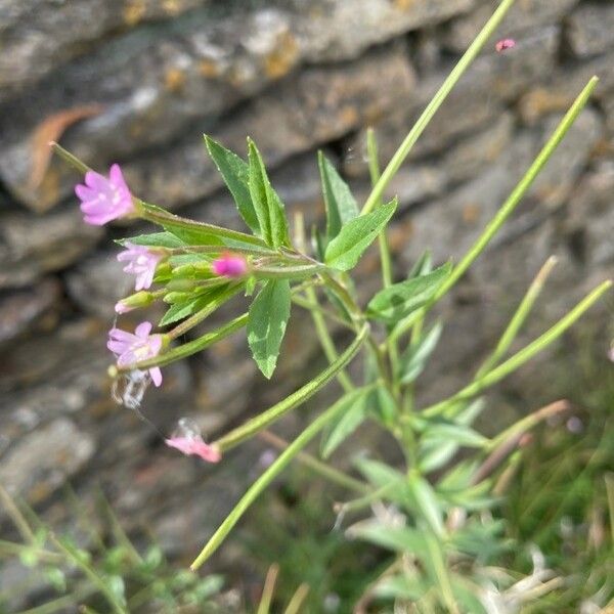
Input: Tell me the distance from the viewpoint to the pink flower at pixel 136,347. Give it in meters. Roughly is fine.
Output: Around 0.21 meters.
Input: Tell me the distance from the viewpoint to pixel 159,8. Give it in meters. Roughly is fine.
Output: Around 0.30 meters.
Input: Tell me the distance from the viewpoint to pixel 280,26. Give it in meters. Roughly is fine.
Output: Around 0.32 meters.
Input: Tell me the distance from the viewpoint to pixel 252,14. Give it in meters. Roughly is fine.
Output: Around 0.32 meters.
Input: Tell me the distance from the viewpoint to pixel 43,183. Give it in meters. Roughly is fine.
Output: Around 0.31 meters.
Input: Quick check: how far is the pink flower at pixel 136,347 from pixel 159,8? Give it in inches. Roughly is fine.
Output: Around 5 inches, point to point.
